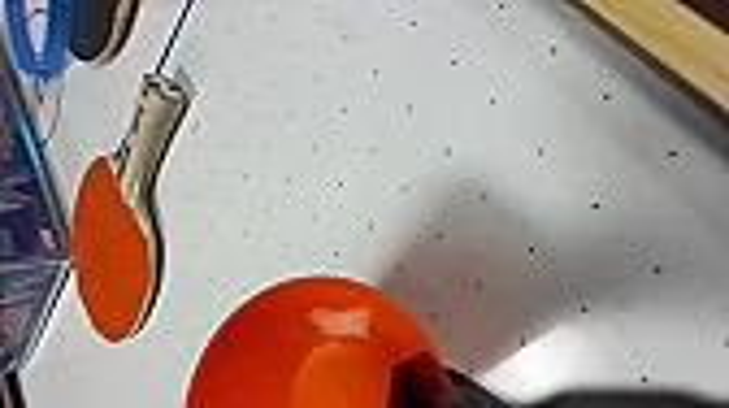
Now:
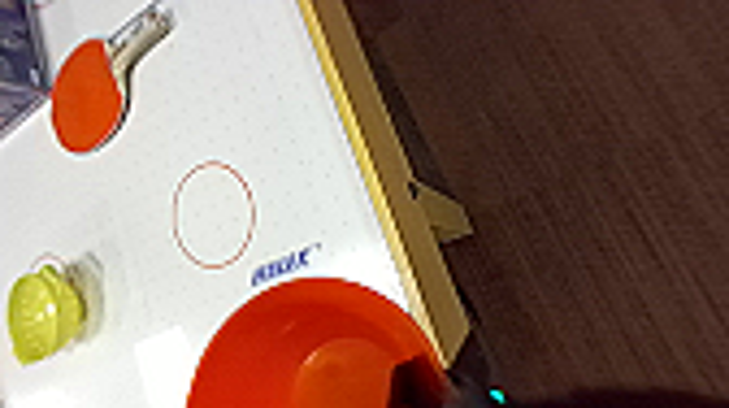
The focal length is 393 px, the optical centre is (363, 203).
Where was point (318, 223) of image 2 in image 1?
out of view
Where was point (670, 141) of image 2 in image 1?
out of view
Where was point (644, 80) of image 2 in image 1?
out of view
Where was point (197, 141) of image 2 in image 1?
hidden
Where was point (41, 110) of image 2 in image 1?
[69, 284]
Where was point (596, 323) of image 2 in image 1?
out of view
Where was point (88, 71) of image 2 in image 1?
[102, 210]
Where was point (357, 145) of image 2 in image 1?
out of view
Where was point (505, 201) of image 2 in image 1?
out of view
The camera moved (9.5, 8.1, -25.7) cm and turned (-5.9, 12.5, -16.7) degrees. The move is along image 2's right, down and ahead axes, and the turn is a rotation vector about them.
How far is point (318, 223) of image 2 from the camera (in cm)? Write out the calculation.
In image 1: out of view, so can't triangulate
Estimated depth: about 39.7 cm
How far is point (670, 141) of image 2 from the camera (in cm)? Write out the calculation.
In image 1: out of view, so can't triangulate
Estimated depth: about 89.9 cm
